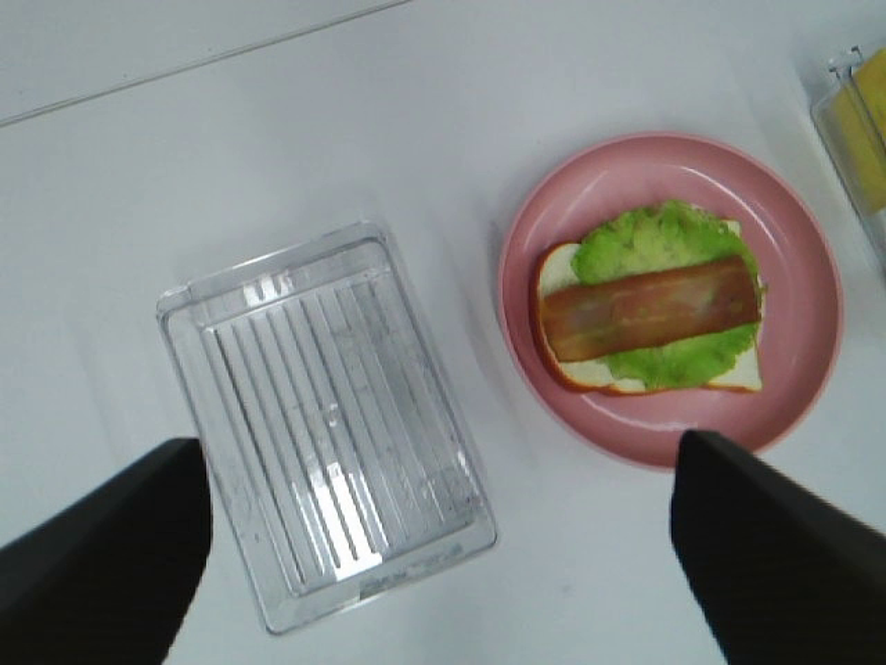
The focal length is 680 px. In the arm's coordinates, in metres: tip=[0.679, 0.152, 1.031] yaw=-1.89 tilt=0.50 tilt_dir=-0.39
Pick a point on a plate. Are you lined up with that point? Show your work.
Plate: at (623, 173)
Spot straight below the gripper: (409, 418)
Gap right in the picture: about 0.134 m
Gap up in the picture: about 0.157 m
Picture right, in the arm's axes = (cos(yaw), sin(yaw)) = (cos(-1.89), sin(-1.89)) = (-0.314, -0.949)
Picture up, in the arm's axes = (-sin(yaw), cos(yaw)) = (0.949, -0.314)
Move = gap right * picture right + gap up * picture up = 0.134 * (-0.314, -0.949) + 0.157 * (0.949, -0.314) = (0.107, -0.176) m
New position = tip + move = (0.679, 0.152) + (0.107, -0.176) = (0.786, -0.024) m
Length of the move = sqrt(0.107^2 + (-0.176)^2) = 0.206 m
Lined up (within 0.02 m)? 0.206 >= 0.02, so no
